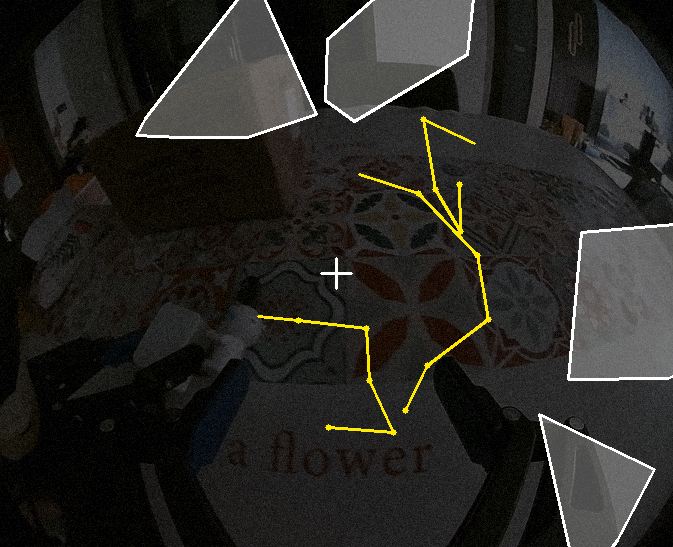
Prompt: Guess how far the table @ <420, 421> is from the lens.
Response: About 127 mm

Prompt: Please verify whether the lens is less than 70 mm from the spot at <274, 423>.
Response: No

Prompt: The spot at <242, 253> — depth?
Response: About 219 mm

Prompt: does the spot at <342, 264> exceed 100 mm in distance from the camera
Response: Yes

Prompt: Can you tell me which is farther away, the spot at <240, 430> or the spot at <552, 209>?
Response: The spot at <552, 209>

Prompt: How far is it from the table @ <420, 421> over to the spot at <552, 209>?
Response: About 298 mm

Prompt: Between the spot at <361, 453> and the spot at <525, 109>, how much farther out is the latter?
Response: About 1572 mm

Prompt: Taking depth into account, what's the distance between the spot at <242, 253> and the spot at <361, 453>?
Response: About 184 mm

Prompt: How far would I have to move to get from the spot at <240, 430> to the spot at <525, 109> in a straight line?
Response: About 3224 mm

